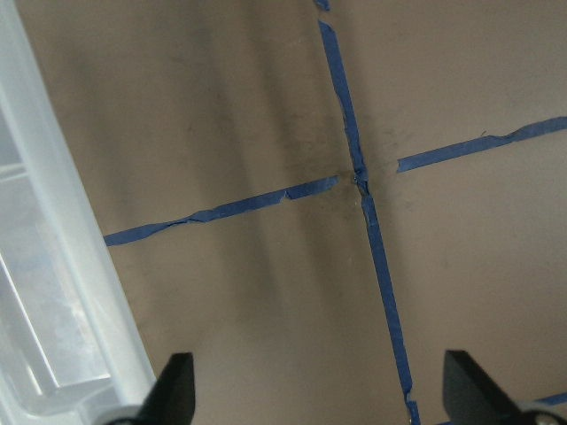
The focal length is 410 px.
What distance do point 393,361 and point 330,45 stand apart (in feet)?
0.845

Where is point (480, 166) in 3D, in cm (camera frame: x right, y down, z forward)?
(14.5, -3.3, 31.0)

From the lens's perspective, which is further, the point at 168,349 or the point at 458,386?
the point at 168,349

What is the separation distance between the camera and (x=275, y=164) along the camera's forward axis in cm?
30.7

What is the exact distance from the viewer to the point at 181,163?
0.305 metres

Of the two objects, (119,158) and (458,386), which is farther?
(119,158)

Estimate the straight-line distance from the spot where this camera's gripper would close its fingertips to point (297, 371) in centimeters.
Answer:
20.1

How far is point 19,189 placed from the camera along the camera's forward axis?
0.297 m

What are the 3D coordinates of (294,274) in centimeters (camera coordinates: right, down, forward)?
(0.5, 5.1, 32.6)

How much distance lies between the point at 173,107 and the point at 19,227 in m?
0.146

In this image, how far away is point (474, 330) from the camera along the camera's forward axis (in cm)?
34.0

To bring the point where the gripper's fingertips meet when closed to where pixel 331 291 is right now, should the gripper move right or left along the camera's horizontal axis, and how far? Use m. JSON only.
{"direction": "right", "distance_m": 0.024}

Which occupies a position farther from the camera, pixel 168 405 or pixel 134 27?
pixel 134 27

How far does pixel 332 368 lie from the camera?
345mm

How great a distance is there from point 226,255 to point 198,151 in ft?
0.271

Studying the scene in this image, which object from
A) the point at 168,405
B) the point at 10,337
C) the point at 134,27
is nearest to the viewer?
the point at 168,405

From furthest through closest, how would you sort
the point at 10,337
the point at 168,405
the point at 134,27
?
the point at 10,337 > the point at 134,27 > the point at 168,405

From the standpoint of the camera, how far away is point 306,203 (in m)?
0.313

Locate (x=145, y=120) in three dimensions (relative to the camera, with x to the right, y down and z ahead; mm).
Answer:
(-104, -65, 298)

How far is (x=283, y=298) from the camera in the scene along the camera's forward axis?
0.330 metres

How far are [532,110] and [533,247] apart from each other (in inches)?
4.23

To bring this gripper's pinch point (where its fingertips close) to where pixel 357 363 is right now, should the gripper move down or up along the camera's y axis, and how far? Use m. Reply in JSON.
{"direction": "down", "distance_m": 0.069}

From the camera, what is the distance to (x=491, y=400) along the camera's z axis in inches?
4.39

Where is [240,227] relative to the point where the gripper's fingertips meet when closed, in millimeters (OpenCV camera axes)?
(-48, -47, 157)

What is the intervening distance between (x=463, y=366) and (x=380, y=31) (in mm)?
236

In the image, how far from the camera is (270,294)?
1.080 feet

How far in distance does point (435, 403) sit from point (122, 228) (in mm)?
300
